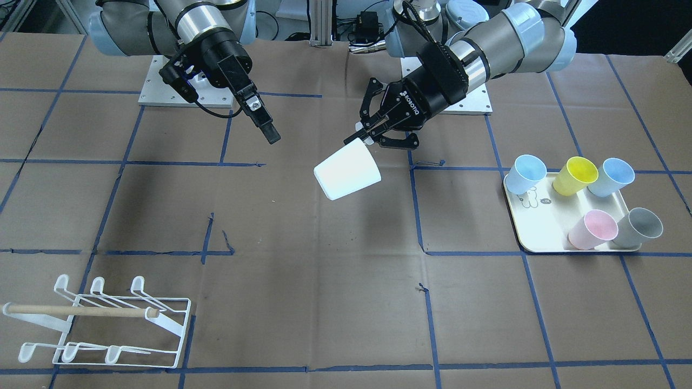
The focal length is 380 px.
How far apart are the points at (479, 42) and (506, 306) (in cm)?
55.4
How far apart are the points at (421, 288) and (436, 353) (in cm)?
13.2
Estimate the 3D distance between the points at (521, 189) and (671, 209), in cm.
39.9
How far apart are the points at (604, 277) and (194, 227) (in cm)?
94.8
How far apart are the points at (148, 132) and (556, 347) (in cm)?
109.2
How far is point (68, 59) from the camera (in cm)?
111.8
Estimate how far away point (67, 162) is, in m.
0.94
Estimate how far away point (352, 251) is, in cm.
85.9
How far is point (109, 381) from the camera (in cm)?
70.4
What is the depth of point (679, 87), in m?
1.18
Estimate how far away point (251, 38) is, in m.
0.96
